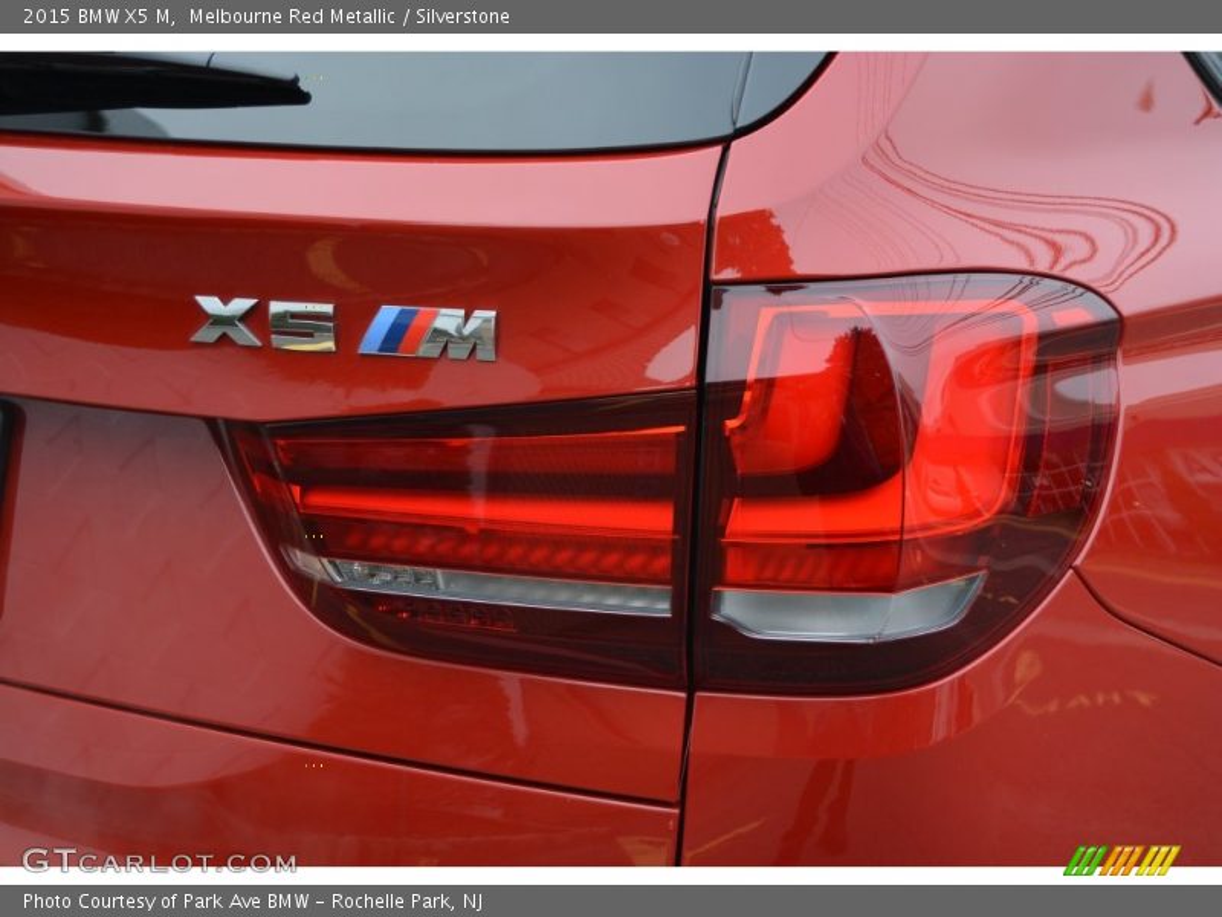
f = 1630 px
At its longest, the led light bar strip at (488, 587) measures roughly 0.249 m.
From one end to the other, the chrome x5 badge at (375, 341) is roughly 0.192 m.
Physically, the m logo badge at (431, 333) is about 0.082 m in length.
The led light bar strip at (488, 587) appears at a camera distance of 1.063 m.
